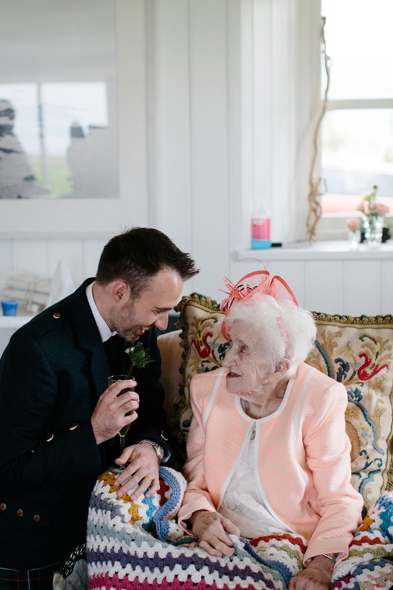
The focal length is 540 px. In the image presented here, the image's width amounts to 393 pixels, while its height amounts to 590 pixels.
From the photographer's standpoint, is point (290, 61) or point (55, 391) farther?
point (290, 61)

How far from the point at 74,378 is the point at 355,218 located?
73.9 inches

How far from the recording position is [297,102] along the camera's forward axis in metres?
3.00

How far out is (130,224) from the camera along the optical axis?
2626mm

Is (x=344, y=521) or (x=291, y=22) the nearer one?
(x=344, y=521)

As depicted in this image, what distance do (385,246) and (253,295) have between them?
1.46m

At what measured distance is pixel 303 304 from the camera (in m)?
2.59

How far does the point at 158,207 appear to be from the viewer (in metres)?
2.58

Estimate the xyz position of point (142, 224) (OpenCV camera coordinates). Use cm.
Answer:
(-26, -34, 262)

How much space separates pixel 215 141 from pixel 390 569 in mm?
1945

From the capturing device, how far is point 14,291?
2705 millimetres

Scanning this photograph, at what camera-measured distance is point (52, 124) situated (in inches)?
103

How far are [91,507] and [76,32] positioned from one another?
2.14m

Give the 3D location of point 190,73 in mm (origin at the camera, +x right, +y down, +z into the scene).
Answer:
(-28, -1031, 2551)

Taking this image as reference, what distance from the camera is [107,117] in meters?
2.59

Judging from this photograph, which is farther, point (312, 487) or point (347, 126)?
point (347, 126)

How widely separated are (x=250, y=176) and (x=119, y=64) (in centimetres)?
80

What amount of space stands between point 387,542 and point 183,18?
2.30m

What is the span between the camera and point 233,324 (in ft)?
4.96

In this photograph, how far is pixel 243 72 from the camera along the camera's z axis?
252 centimetres

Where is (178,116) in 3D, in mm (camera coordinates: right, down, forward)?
(-85, -846, 2589)
